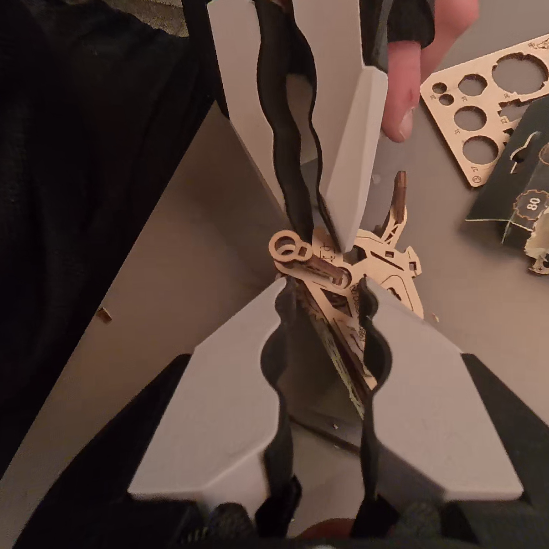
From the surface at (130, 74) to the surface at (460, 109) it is 231 mm.
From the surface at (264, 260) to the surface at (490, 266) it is 130 mm.
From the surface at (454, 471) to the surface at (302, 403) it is 133 mm.
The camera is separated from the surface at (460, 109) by 234 mm.
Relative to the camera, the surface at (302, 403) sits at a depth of 186 mm.
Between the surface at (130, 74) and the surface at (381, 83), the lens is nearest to the surface at (381, 83).
